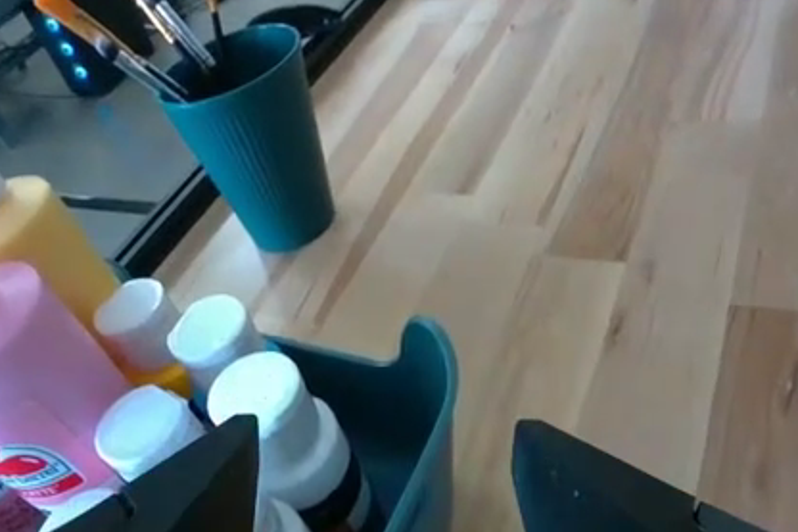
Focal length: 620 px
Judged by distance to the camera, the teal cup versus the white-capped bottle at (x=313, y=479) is farther.
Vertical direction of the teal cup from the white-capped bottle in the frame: up
